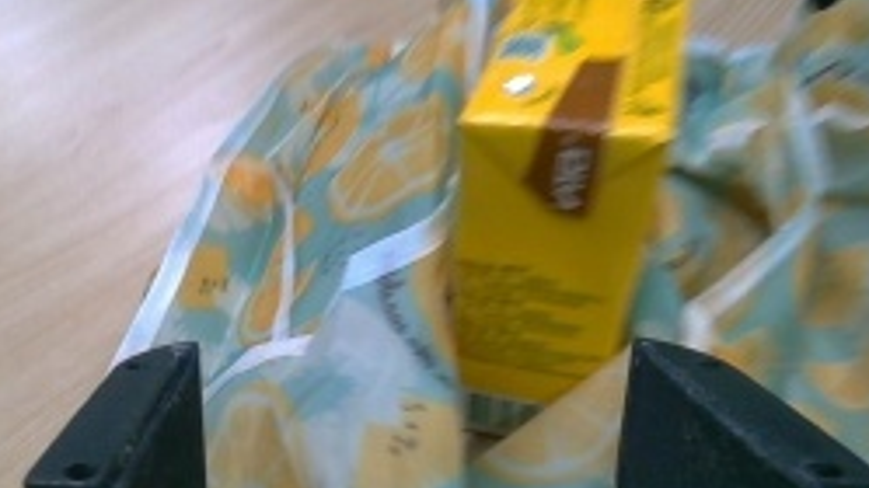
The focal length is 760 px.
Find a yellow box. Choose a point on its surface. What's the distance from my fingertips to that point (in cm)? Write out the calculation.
Where the fingertips would meet: at (400, 402), depth ≈ 11.4 cm
Yellow box: at (574, 102), depth ≈ 14.7 cm
Ahead = object depth − fingertip depth = 14.7 − 11.4 = 3.3 cm
Right of the fingertips ≈ 3.7 cm
Down from the fingertips ≈ -5.6 cm
Distance = √(ahead² + right² + down²) = √(3.3² + 3.7² + (-5.6)²) = 7.5 cm
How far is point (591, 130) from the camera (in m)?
0.14
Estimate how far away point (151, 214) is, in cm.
31.1
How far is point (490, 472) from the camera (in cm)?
18.8
